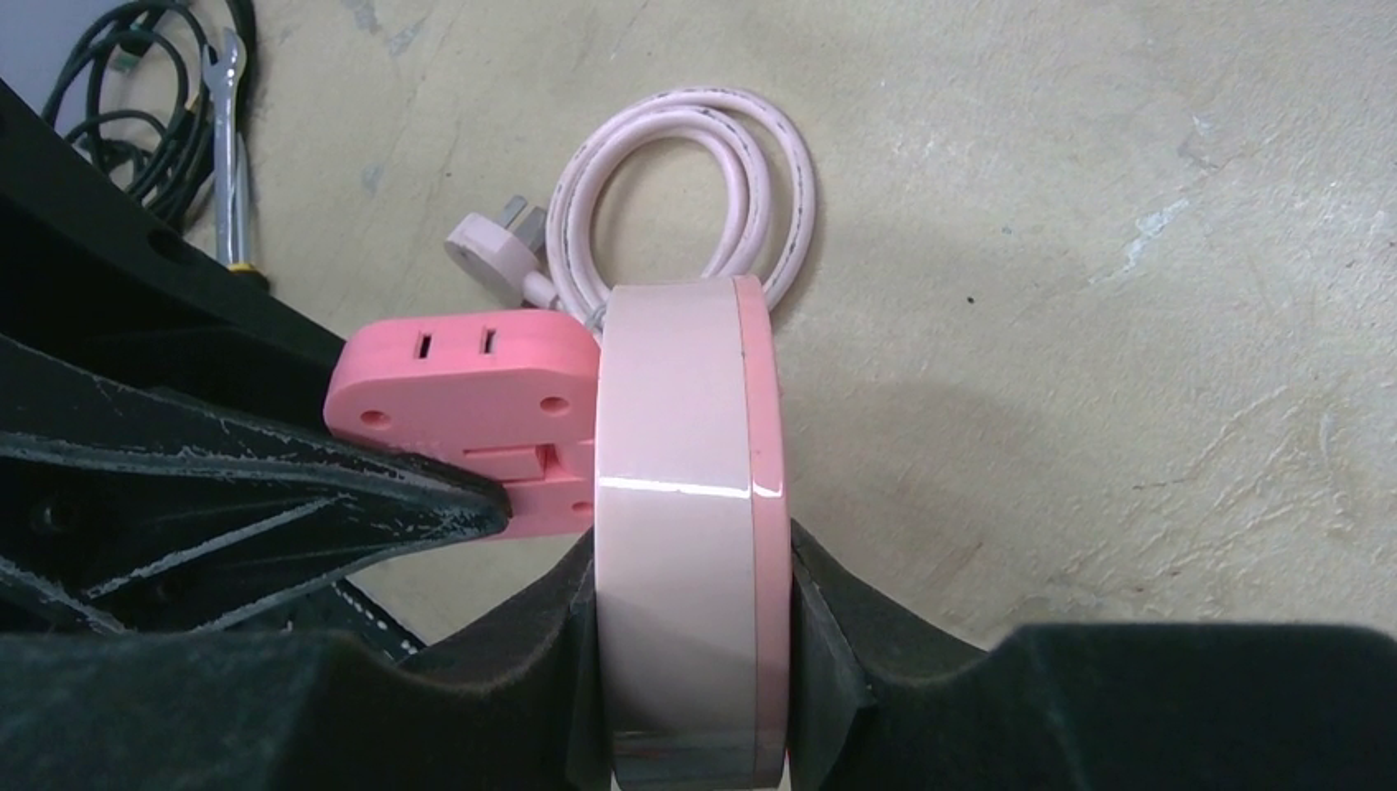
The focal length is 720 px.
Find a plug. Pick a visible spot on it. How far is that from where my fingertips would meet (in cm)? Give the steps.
Where the fingertips would meet: at (702, 532), depth ≈ 14.8 cm
Plug: at (491, 248), depth ≈ 27.0 cm
Ahead = object depth - fingertip depth = 27.0 - 14.8 = 12.2 cm
Right of the fingertips ≈ -8.2 cm
Down from the fingertips ≈ -8.6 cm
Total distance = sqrt(ahead^2 + right^2 + down^2) = sqrt(12.2^2 + (-8.2)^2 + (-8.6)^2) = 17.0 cm
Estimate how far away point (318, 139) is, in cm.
37.6
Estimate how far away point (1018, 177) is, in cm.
20.6
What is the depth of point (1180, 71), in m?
0.19
